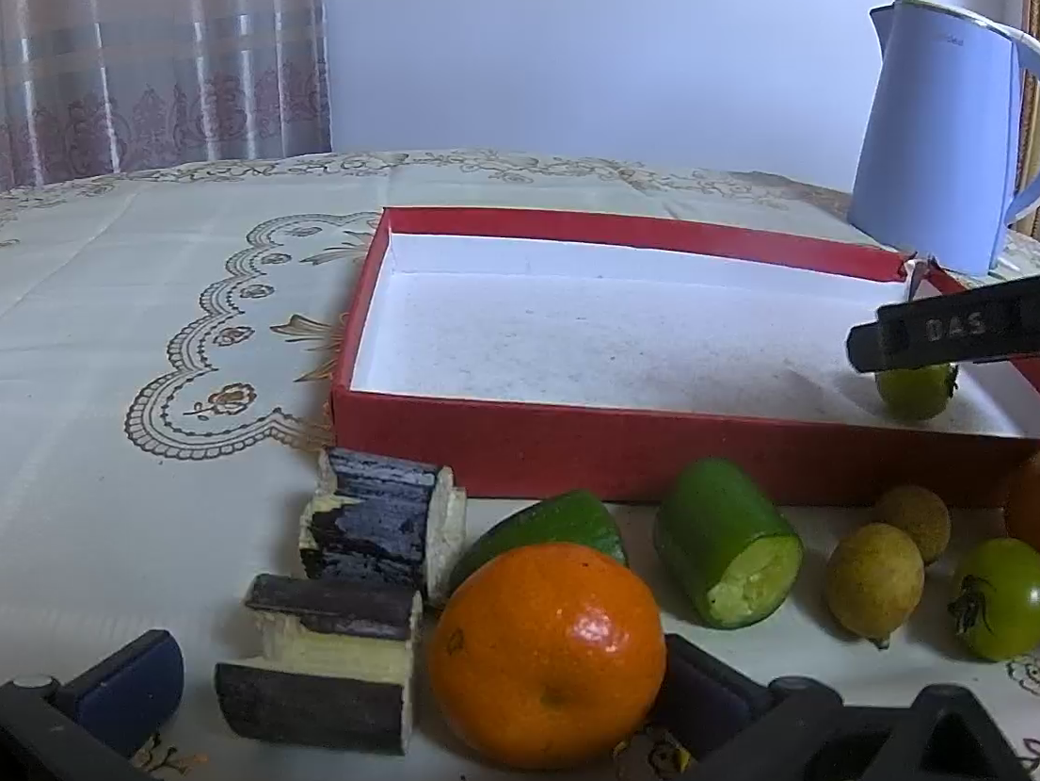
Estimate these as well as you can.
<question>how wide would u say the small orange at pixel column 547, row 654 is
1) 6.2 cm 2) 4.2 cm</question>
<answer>2)</answer>
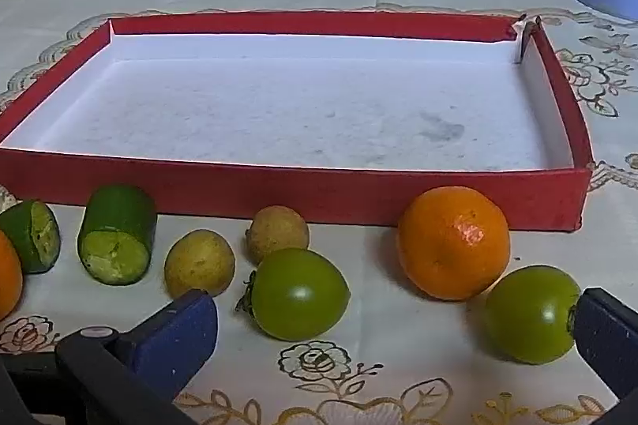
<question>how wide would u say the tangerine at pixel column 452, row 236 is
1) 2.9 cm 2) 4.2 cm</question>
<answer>2)</answer>
